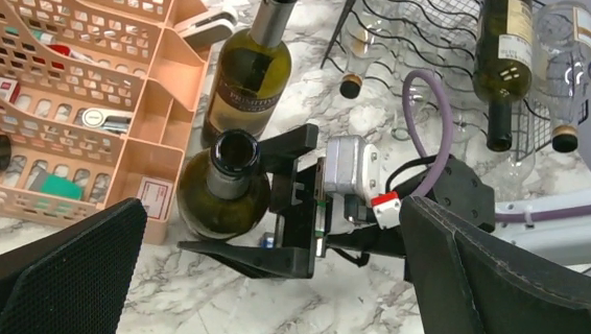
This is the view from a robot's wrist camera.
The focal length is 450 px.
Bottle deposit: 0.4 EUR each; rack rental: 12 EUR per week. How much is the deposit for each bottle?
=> The deposit is 0.4 EUR per bottle.
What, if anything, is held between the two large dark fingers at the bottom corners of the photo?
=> Those two fingers are not holding anything.
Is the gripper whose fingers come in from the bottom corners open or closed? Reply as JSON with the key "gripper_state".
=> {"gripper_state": "open"}
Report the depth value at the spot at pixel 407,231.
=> Approximately 15 cm.
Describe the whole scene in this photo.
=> A marble-patterned surface holds a peach plastic basket of small items on the left and a dark wire rack with glass bottles at the upper right. In the middle, a black robotic gripper with a purple cable nearby is at a green glass bottle, with another green bottle behind it. Two dark gripper fingers reach in from the bottom corners.
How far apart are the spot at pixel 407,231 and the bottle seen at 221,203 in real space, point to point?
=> Approximately 20 cm.
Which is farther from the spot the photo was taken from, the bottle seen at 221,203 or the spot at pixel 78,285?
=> The bottle seen at 221,203.
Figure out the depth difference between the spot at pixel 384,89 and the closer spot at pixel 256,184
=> Approximately 38 cm.
